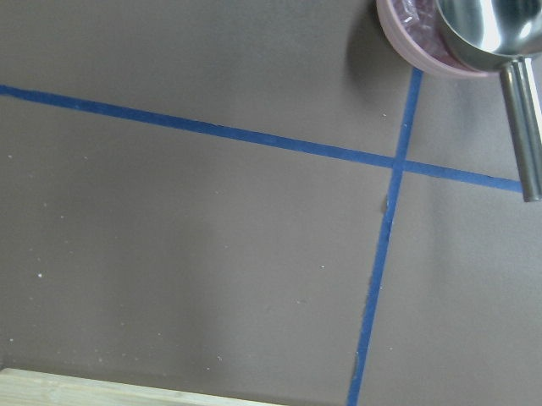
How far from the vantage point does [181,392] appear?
348 millimetres

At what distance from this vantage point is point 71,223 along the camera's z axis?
33.9 cm

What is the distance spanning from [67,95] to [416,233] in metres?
0.331

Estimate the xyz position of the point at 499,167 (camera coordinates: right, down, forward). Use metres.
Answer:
(0.211, -0.032, 0.363)

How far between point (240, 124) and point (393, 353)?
25.2 centimetres

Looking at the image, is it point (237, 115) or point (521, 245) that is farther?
point (521, 245)

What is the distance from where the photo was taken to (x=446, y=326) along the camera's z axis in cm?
36.5

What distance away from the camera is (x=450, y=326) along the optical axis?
14.39 inches

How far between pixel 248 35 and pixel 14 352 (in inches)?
13.55

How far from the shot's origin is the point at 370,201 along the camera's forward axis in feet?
1.167

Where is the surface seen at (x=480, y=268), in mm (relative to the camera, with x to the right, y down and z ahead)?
(195, 63, 365)

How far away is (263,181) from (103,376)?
22.4 cm

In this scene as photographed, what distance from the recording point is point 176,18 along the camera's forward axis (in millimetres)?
338

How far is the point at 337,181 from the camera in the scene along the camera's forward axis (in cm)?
35.3

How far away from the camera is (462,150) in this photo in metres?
0.360

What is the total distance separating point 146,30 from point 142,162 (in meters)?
0.113

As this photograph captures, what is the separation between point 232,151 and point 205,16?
0.119 metres

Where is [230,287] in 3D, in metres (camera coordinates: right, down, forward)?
(-0.037, 0.077, 0.351)

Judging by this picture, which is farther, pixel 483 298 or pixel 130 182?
pixel 483 298

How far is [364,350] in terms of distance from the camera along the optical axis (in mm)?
361
